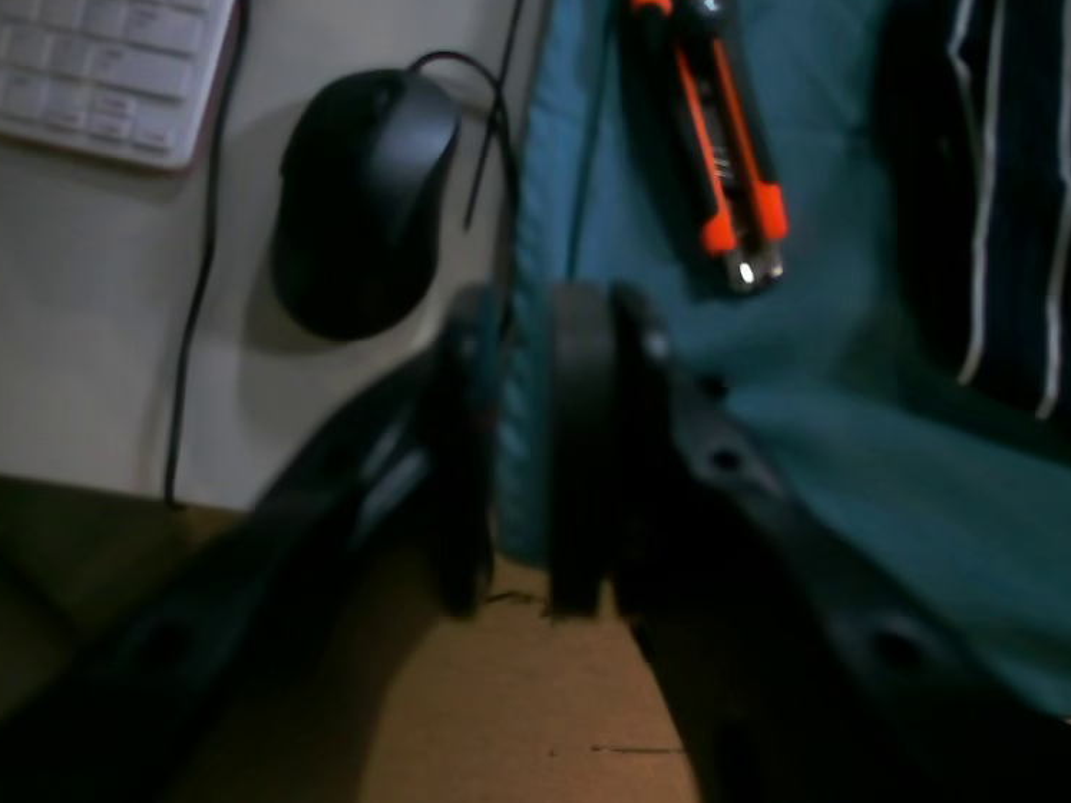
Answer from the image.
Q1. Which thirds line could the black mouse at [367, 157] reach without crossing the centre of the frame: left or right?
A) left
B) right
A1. A

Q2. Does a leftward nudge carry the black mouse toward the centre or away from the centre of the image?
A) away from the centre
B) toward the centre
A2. A

